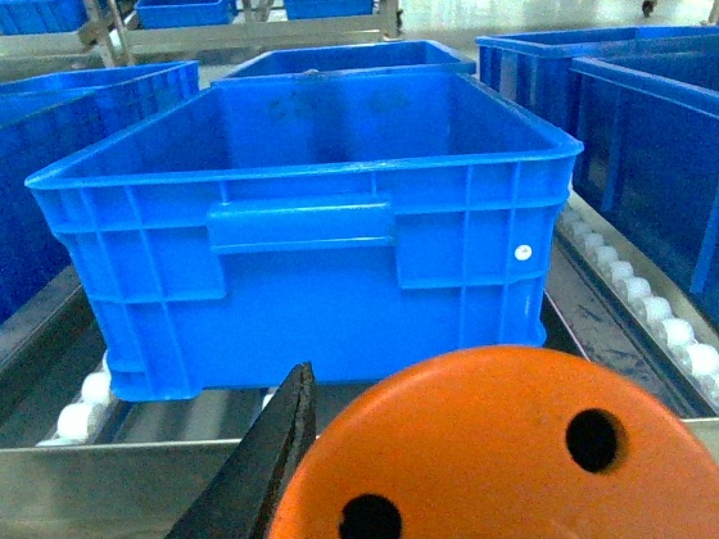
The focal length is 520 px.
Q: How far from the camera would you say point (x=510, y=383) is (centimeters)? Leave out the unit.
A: 6.6
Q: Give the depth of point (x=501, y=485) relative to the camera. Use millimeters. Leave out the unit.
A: 61
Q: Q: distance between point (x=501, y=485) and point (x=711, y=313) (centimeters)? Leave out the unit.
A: 46.1
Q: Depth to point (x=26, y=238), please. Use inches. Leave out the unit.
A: 19.2
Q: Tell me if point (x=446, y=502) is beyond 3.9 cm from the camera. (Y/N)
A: Y
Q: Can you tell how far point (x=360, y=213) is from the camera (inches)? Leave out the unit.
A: 10.8
